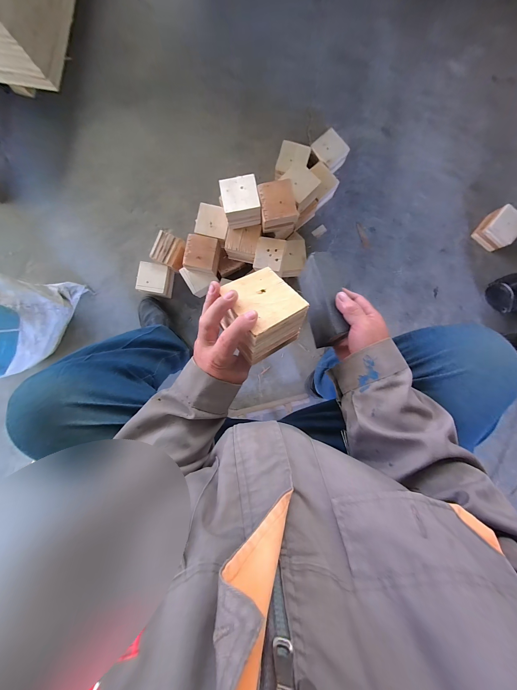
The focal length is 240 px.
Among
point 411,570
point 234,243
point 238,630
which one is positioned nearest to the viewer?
point 238,630

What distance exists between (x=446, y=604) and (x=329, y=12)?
4.846 feet

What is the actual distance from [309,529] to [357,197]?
0.955 meters

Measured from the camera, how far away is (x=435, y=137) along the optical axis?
815 mm

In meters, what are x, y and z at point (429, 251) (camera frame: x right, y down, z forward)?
(0.578, -0.314, 0.810)

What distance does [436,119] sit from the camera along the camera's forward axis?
0.812 m

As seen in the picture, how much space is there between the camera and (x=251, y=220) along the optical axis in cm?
65.1

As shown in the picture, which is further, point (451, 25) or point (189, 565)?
point (451, 25)

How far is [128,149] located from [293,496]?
4.029 feet

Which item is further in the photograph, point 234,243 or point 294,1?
point 294,1

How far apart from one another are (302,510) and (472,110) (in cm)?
133.2

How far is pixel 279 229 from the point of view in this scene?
67.9cm

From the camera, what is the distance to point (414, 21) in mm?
804

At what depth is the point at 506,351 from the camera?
1.161ft

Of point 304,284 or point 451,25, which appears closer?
point 304,284

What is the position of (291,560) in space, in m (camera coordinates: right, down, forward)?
(0.026, 0.169, 0.188)

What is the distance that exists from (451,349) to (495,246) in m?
0.724

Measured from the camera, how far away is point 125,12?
34.17 inches

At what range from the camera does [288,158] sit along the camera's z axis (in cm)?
74.9

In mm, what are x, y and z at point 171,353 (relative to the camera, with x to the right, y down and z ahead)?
(-240, 24, 665)

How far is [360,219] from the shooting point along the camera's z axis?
82.6 cm

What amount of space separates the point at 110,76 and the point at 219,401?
4.460 feet

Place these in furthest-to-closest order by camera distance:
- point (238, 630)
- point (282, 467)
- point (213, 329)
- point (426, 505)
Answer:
1. point (213, 329)
2. point (282, 467)
3. point (426, 505)
4. point (238, 630)
